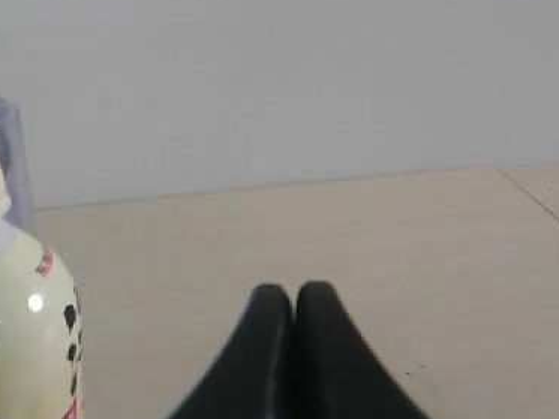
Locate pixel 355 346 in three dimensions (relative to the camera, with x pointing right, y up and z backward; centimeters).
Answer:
(1.0, -1.8, -9.8)

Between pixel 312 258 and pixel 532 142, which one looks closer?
pixel 312 258

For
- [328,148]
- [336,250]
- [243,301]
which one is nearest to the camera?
[243,301]

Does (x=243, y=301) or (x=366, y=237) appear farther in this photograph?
(x=366, y=237)

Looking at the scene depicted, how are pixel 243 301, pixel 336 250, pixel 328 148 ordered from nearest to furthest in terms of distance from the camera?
1. pixel 243 301
2. pixel 336 250
3. pixel 328 148

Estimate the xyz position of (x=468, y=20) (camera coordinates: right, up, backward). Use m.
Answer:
(0.173, 0.173, -0.661)

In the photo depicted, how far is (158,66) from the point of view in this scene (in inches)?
25.20

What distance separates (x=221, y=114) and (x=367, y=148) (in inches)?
5.81

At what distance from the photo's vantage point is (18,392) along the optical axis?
230mm

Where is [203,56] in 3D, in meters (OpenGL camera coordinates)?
(-0.067, 0.135, -0.641)

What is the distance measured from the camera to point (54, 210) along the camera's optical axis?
27.00 inches

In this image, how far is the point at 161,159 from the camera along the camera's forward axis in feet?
2.24

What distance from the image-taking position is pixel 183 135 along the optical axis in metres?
0.68

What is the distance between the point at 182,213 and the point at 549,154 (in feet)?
1.23

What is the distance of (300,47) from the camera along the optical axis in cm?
65.0

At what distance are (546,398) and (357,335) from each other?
0.38 m

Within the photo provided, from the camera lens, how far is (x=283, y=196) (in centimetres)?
69.8

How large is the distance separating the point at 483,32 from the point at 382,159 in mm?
153

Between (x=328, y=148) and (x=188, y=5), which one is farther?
(x=328, y=148)

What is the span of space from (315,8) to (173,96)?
5.86 inches

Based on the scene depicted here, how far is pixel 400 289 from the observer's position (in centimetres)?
54.9

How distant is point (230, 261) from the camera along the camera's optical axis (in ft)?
1.95

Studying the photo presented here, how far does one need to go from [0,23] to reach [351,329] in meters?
0.58
